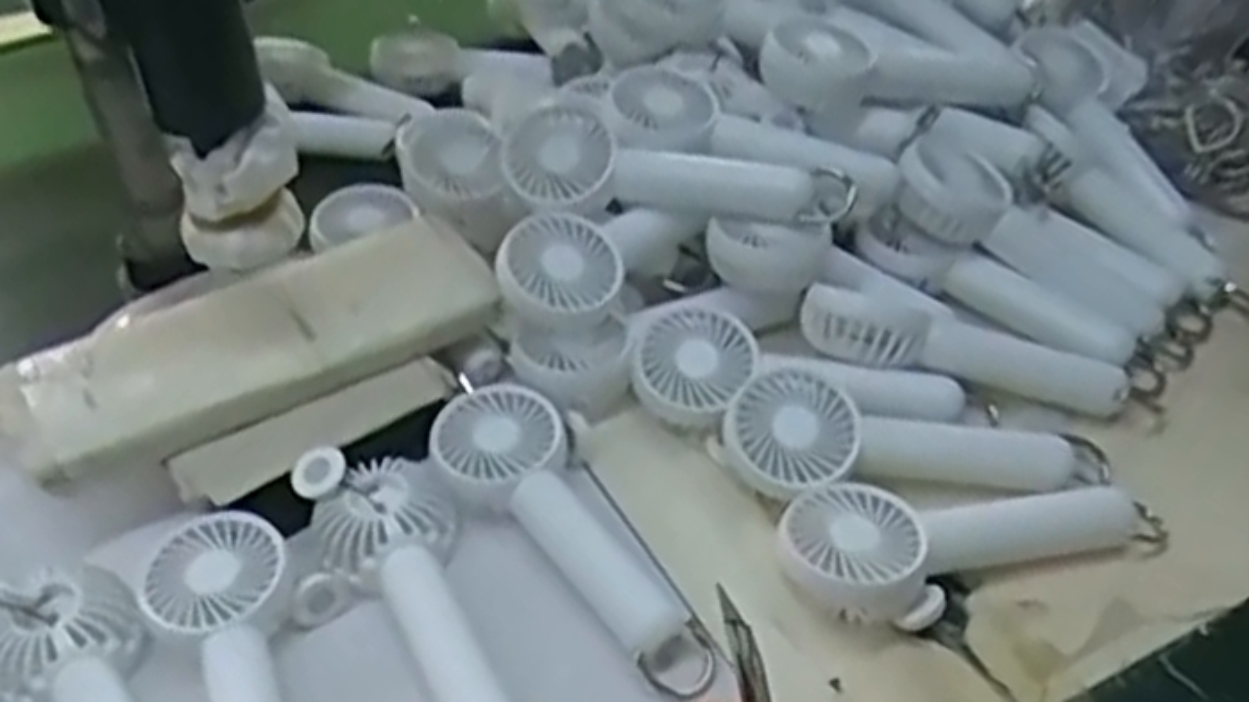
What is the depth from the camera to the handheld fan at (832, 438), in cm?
52.4
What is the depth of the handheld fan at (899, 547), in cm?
49.7
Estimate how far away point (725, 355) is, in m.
0.54
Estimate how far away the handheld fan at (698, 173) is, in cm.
59.4
